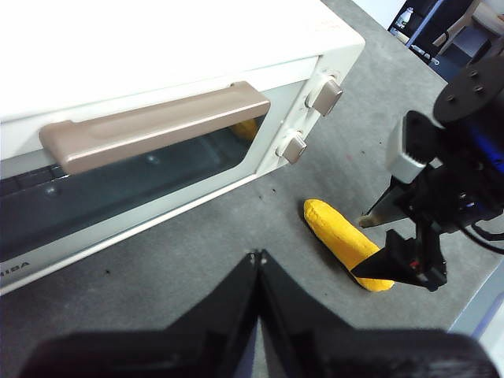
1. I need to line up with the cream-white oven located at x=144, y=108. How far sideways in millimeters?
63 millimetres to the left to line up with the cream-white oven.
2. In the direction the gripper is pointing, how far off is the cream-white oven in millimeters?
Around 94 millimetres to go.
